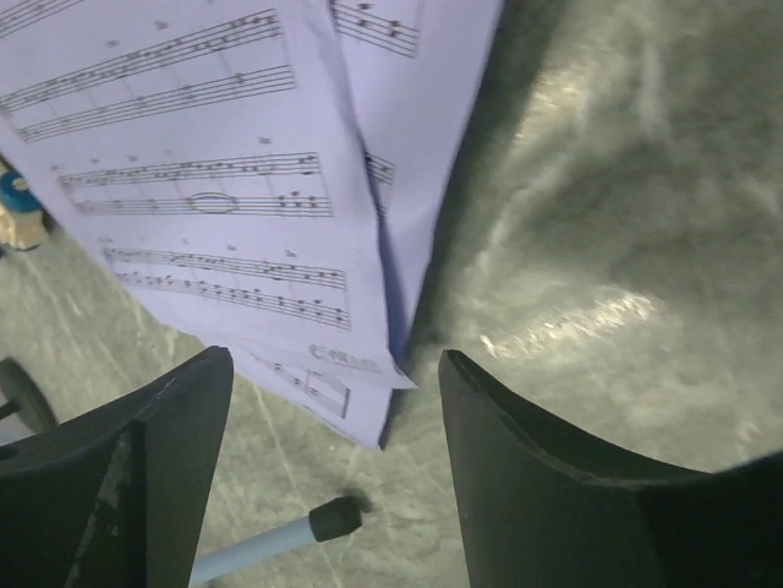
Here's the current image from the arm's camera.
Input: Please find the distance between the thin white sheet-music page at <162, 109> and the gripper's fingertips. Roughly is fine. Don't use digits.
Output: five inches
